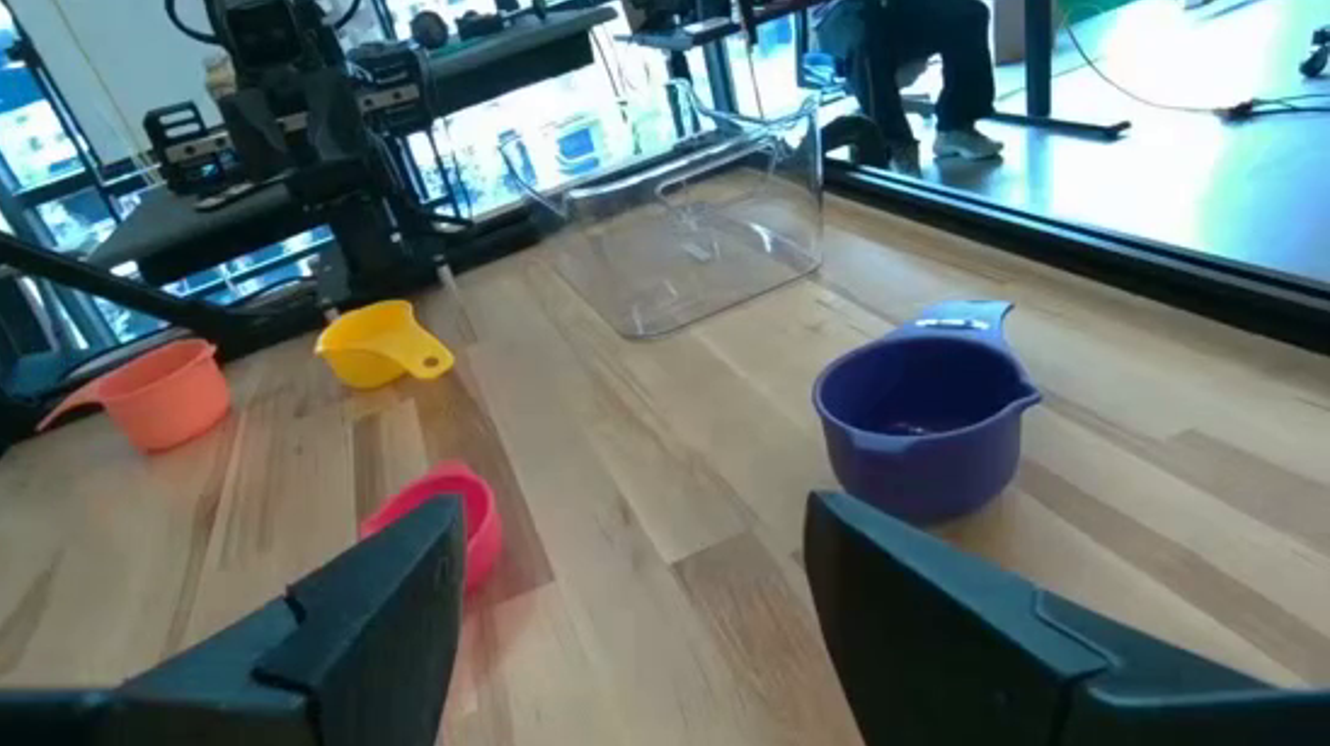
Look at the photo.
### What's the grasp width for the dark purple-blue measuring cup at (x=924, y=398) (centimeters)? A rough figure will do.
7 cm.

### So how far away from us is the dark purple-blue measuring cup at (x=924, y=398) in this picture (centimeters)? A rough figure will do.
33 cm.

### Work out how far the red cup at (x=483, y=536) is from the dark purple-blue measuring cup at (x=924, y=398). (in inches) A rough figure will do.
8 in.

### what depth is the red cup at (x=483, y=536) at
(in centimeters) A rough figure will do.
33 cm.

